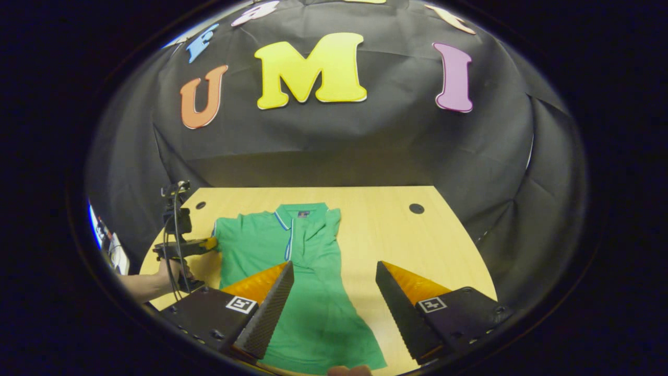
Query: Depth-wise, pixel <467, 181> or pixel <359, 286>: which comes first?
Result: pixel <359, 286>
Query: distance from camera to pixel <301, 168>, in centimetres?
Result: 58.2 cm
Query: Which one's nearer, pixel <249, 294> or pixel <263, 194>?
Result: pixel <249, 294>
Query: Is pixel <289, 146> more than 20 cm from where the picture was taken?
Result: yes
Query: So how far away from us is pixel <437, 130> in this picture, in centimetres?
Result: 42.6 cm
